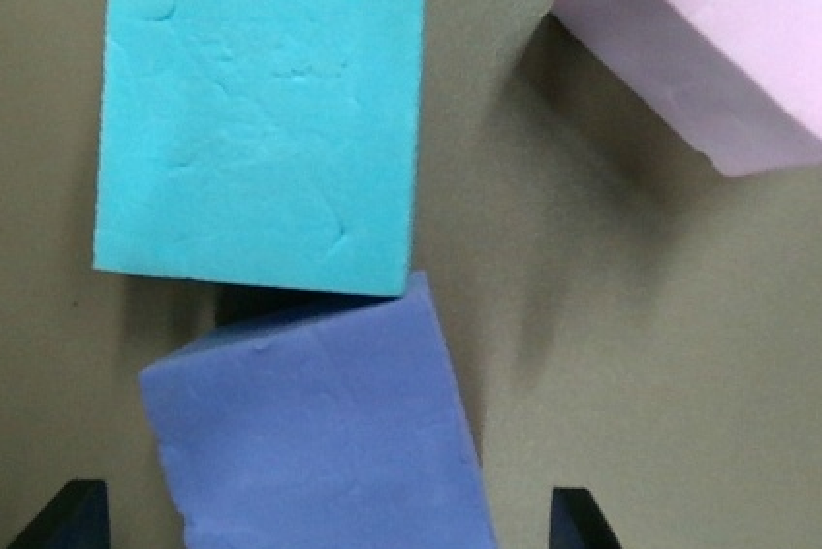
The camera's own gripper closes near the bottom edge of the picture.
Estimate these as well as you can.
Q1. How much should the hand move up or down, in its own frame, to line up with the purple block, in centimeters? Count up as positive.
A1. 1.8

Q2. How far does the camera sit from the purple block, in centimeters?
A2. 14.6

